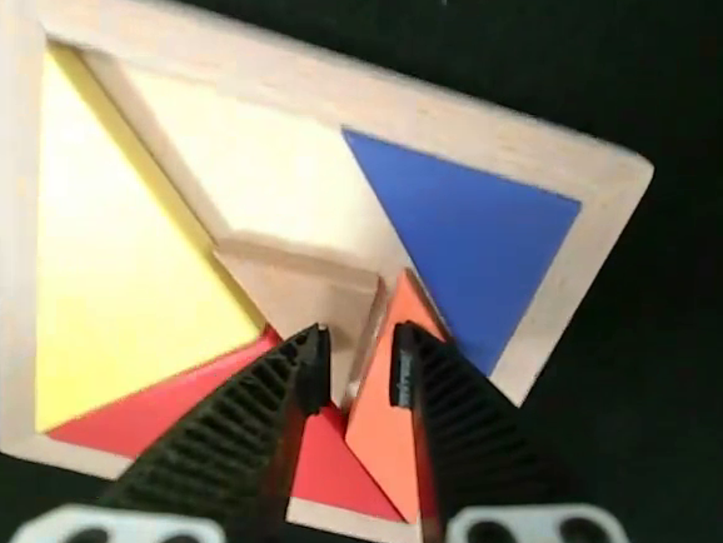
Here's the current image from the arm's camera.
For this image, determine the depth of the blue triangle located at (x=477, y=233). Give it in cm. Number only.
12.2

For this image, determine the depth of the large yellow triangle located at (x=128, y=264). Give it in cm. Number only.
13.0

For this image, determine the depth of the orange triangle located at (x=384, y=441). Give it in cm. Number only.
14.8

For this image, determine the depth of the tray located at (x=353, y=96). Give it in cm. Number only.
11.1

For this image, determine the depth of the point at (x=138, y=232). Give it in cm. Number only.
12.6

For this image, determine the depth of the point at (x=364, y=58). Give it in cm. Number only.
10.9

